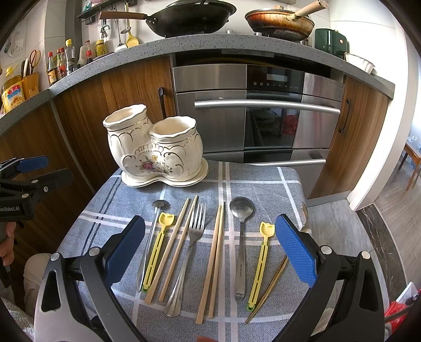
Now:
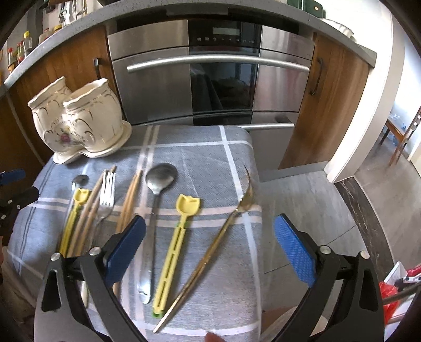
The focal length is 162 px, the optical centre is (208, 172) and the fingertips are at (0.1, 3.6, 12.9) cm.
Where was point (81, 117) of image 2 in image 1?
[174, 151]
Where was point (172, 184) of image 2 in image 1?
[252, 214]
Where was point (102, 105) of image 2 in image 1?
[194, 144]
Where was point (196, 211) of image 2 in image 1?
[273, 233]
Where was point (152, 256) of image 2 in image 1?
[244, 266]
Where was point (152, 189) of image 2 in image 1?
[238, 217]
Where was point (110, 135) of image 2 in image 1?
[194, 169]
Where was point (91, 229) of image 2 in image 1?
[182, 249]
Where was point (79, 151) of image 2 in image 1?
[157, 178]
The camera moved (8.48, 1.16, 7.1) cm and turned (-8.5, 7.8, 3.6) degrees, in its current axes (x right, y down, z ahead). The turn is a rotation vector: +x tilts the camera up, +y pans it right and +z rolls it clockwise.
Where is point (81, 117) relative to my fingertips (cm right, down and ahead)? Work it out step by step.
In image 1: (174, 151)
Lens distortion: too large to triangulate
Depth ≈ 15.9 cm
Right of the camera ≈ -17.2 cm
Down from the camera ≈ -7.4 cm
From the fingertips = (right, down, depth) - fingertips = (-17.2, -7.4, 15.9) - (0.1, 3.6, 12.9) = (-17.3, -11.0, 3.0) cm
Would the fingertips close on that exact spot? no
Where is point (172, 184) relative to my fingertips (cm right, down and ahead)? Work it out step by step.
In image 1: (252, 214)
Lens distortion: small
With the camera's turn undone = (252, 214) rotated by (8.5, -7.8, -3.6) degrees = (230, 186)
Disparity in x = 230 - 172 = 58 px
Pixels from centre = 230 - 208 = 22 px
Depth = (focal length × move right - pixels from centre × move ahead) / disparity = (162 × 8.48 - 22 × 7.1) / 58 = (1373.76 - 156.2) / 58 = 1217.56 / 58 = 21.0 cm
Right of the camera = (x - centre x) × depth / focal length = (172 - 208) × 21.0 / 162 = -4.7 cm
Down from the camera = (y - centre y) × depth / focal length = (184 - 172) × 21.0 / 162 = 1.6 cm
From the fingertips = (right, down, depth) - fingertips = (-4.7, 1.6, 21.0) - (0.1, 3.6, 12.9) = (-4.8, -2.0, 8.1) cm
Would the fingertips close on that exact spot? no
